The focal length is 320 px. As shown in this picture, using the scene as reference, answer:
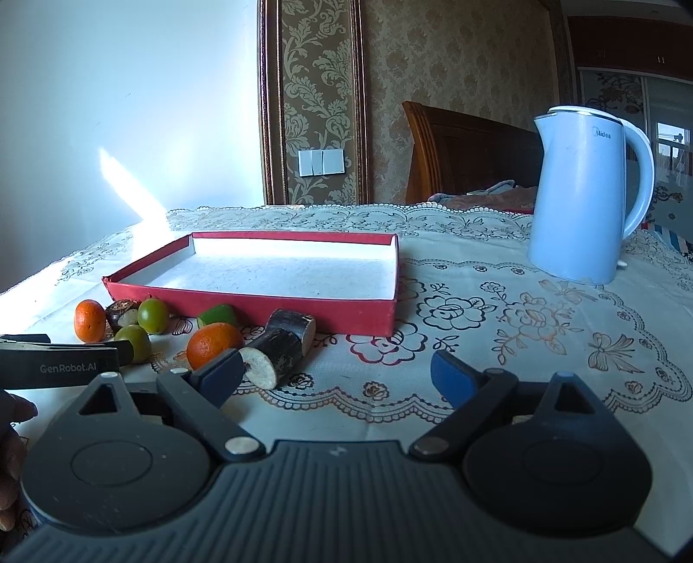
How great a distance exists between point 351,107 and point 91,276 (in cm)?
100.4

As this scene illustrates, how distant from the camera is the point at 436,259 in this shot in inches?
16.39

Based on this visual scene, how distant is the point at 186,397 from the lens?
71mm

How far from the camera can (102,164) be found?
772 millimetres

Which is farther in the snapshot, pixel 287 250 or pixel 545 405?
pixel 287 250

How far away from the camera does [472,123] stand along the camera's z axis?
4.612 ft

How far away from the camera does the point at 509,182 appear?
1525 millimetres

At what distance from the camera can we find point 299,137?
3.294 feet

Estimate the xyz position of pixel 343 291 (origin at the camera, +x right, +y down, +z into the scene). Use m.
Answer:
(0.007, 0.018, 0.340)

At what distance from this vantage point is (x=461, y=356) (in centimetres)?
22.7

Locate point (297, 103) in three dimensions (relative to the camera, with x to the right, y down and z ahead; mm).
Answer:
(-130, -565, 961)

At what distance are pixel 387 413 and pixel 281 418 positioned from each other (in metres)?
0.07

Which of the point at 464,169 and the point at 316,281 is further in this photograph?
the point at 464,169

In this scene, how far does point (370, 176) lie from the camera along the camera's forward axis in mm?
1249

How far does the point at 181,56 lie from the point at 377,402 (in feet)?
3.62

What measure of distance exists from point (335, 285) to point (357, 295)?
33 mm

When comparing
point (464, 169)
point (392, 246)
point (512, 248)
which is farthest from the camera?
point (464, 169)

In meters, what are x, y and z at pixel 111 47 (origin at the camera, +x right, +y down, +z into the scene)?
(-0.718, -0.721, 0.639)

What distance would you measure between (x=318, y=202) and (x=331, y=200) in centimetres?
5.3

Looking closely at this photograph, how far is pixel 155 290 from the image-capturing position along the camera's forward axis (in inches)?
11.14

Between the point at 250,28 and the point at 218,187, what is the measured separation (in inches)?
22.32

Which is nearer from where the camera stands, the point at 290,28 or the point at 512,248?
the point at 512,248

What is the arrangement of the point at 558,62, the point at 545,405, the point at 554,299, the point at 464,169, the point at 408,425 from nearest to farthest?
1. the point at 545,405
2. the point at 408,425
3. the point at 554,299
4. the point at 464,169
5. the point at 558,62
